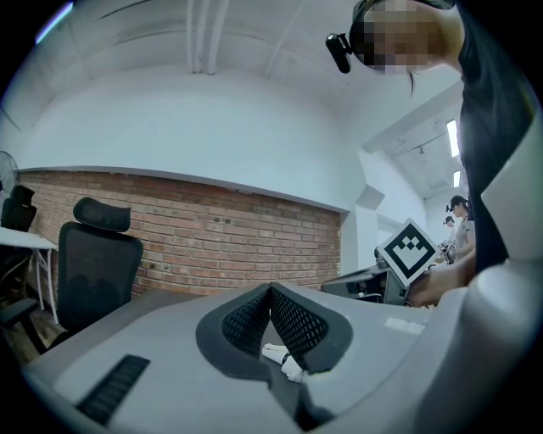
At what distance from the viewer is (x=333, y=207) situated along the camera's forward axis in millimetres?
1076

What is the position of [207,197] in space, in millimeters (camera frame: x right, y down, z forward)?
(-446, -141, 841)

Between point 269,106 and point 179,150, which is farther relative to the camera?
point 269,106

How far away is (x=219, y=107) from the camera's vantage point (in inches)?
34.08

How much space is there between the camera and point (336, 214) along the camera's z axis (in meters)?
1.247

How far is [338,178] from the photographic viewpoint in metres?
1.160

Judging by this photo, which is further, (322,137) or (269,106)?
(322,137)

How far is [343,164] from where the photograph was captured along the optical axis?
123.6cm

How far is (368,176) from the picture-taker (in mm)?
1018

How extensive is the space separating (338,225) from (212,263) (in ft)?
3.913

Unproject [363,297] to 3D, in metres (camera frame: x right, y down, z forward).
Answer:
(0.134, 0.115, 0.146)

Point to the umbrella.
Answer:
(280,359)

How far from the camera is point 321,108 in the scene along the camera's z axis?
4.669 ft

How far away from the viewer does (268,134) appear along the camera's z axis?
96.4 cm

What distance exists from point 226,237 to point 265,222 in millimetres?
302

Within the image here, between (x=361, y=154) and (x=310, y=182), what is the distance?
0.708 metres

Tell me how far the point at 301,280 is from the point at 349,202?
860mm

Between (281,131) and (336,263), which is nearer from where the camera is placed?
(281,131)
